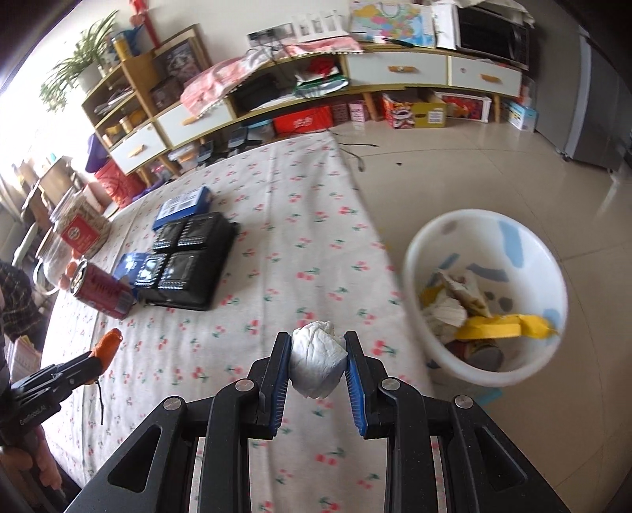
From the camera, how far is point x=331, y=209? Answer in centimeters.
26.0 centimeters.
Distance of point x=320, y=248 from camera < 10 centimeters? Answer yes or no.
No.
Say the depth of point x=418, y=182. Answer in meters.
0.706 meters.
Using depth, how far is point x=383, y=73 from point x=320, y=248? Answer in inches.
40.9 inches.
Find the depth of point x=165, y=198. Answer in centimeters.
37.3 centimeters.
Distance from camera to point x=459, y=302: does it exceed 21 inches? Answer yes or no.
No.
